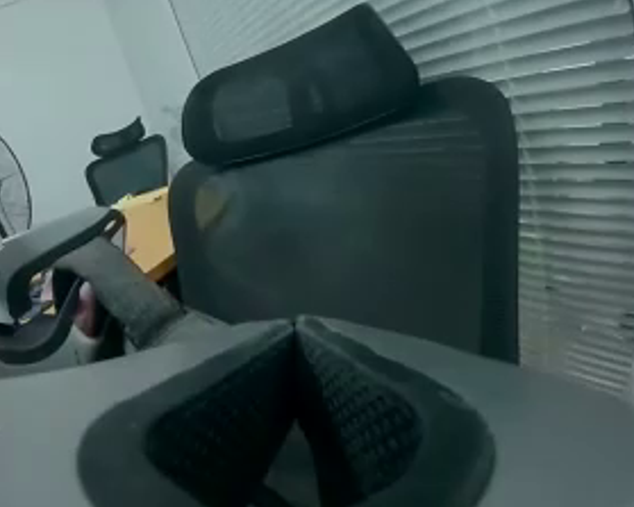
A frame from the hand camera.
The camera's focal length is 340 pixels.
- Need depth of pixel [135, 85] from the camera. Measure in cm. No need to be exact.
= 167
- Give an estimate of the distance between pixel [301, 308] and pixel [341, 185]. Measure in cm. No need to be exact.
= 17
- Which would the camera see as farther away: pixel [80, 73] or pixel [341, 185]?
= pixel [80, 73]
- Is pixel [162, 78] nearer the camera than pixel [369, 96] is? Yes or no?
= no
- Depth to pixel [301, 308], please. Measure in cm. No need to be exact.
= 47
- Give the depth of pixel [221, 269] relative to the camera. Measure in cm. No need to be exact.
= 52
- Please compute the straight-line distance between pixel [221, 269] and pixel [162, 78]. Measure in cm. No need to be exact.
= 113
